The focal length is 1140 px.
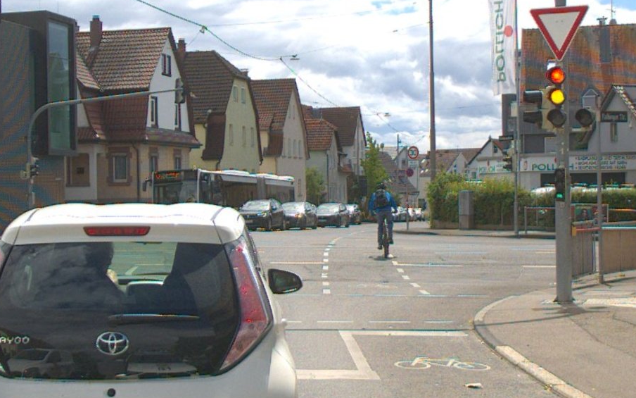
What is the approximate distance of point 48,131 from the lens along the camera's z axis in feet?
168

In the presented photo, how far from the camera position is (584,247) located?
20079 mm

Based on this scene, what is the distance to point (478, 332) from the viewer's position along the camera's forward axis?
1324 centimetres

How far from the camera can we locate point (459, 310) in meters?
16.0

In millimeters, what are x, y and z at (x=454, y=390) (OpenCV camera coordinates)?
(1115, 1497, 9382)

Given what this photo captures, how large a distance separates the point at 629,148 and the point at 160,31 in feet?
88.3

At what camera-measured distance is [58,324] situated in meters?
4.78

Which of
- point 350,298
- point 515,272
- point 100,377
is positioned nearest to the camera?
point 100,377

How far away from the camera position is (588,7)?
16147mm

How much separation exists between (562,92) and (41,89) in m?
41.3

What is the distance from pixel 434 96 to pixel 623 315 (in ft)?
148

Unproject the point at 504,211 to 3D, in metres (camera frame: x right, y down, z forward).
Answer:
(7.65, 0.50, 46.91)

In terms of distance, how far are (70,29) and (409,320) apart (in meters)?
42.3

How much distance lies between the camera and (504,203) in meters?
46.9

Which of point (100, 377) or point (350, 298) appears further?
point (350, 298)

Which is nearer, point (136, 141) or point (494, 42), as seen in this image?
point (494, 42)

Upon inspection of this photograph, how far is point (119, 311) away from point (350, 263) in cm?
2133

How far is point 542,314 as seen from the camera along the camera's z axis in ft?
47.1

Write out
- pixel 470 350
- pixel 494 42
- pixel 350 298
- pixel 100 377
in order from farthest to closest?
pixel 494 42 → pixel 350 298 → pixel 470 350 → pixel 100 377

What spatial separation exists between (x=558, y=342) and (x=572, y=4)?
647cm

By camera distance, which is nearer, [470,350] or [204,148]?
[470,350]

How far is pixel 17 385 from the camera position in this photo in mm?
4717

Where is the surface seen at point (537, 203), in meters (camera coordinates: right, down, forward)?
(8.86, 0.20, 46.18)
